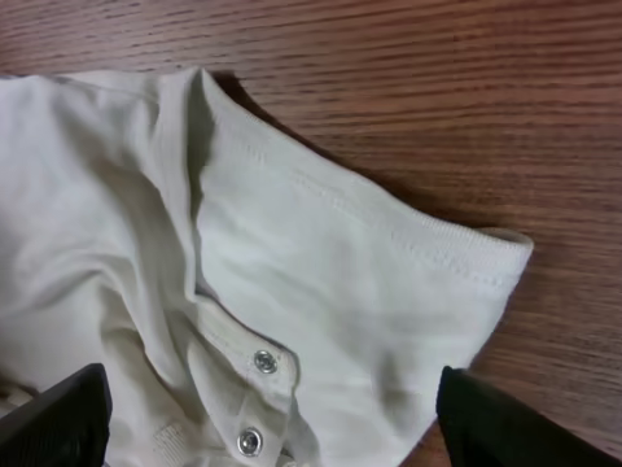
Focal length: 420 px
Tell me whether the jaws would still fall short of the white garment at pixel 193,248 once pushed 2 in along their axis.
yep
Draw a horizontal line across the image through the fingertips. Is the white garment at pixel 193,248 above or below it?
The white garment at pixel 193,248 appears above the fingertips in the image.
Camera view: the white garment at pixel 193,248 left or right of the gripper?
The side of the gripper that the white garment at pixel 193,248 is on is the left.
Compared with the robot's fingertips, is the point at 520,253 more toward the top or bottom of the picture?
The point at 520,253 is nearer the top of the picture than the robot's fingertips.
